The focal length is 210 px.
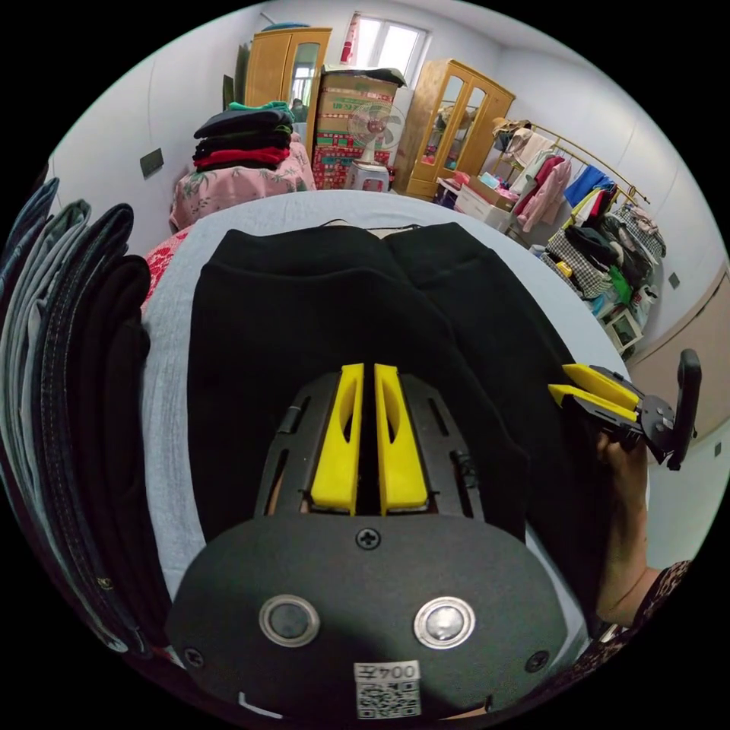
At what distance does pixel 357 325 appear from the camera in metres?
0.191

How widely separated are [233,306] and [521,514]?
0.338 m

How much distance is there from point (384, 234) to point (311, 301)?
208mm

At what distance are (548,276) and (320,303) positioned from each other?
59.3 cm

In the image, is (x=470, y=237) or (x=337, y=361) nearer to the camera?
(x=337, y=361)

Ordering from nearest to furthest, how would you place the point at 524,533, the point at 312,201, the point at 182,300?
the point at 524,533, the point at 182,300, the point at 312,201

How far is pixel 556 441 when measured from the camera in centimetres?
19.4

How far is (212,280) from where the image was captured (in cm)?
17.8

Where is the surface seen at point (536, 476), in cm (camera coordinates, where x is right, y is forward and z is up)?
(18.1, 17.2, -11.2)

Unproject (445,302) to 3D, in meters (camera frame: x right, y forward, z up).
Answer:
(0.095, 0.246, 0.085)

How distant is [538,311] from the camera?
0.946 feet

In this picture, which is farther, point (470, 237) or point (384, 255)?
point (470, 237)

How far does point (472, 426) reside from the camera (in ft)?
0.573

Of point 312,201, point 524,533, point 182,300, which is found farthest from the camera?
point 312,201

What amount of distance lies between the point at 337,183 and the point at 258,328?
2.719m

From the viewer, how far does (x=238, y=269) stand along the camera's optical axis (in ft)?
0.630

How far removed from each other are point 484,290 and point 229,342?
32.4cm

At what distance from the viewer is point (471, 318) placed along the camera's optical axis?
243 millimetres

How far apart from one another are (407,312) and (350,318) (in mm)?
55

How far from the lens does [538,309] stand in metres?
0.292

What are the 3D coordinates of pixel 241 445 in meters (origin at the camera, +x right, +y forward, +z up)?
(-0.097, 0.143, -0.057)

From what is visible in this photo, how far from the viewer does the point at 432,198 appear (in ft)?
7.733
